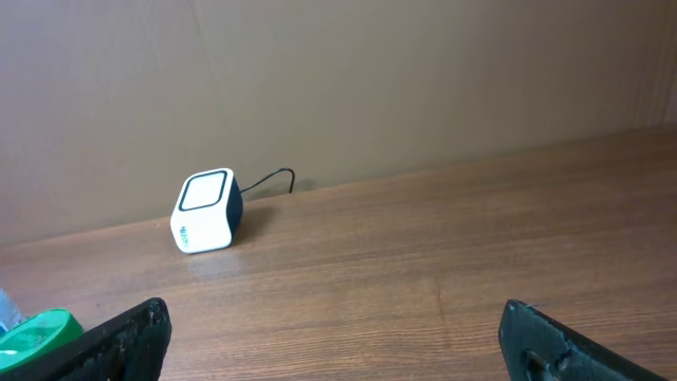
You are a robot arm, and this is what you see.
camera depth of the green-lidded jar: 29.3 centimetres
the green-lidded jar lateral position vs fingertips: left 24.4 centimetres
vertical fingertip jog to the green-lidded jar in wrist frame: down 16.0 centimetres
